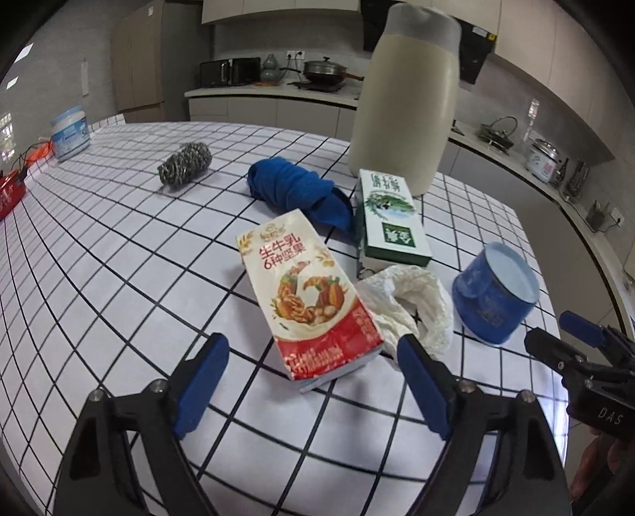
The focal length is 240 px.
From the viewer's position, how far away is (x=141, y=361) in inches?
4.95

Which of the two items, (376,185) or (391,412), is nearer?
(391,412)

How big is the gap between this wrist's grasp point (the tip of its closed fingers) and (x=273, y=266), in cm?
4.7

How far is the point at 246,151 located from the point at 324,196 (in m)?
0.217

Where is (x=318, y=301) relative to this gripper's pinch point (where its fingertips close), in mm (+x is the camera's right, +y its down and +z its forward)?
(5, -18, 1)

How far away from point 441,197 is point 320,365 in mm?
319

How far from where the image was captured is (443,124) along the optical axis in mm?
218

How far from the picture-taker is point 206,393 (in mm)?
83

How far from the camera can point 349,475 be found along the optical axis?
0.320ft

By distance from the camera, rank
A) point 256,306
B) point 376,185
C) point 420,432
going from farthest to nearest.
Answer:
point 376,185, point 256,306, point 420,432

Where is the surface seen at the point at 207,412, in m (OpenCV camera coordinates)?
(-0.059, 0.082, 0.114)

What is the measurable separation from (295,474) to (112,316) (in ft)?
0.561

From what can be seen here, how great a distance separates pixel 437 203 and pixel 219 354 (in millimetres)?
323

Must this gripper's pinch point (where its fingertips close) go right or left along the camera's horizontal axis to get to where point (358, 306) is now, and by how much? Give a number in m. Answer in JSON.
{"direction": "right", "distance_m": 0.026}

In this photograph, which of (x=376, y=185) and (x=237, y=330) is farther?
(x=376, y=185)

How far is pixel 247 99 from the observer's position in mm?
1352

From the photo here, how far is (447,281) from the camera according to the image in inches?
7.88

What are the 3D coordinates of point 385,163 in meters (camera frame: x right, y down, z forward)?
(0.093, -0.131, 0.265)

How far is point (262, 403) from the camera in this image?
0.403 ft

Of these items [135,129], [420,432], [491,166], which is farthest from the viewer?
[491,166]

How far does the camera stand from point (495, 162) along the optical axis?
41.59 inches

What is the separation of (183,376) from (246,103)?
183.0 centimetres

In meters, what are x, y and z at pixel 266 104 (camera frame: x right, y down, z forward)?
(-0.294, -1.129, 1.346)

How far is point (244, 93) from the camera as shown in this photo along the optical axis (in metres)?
1.338

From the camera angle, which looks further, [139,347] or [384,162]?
[384,162]

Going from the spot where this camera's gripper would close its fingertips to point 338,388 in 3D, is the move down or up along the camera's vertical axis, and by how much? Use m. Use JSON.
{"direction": "down", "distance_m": 0.036}

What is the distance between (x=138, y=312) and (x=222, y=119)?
75.10 inches
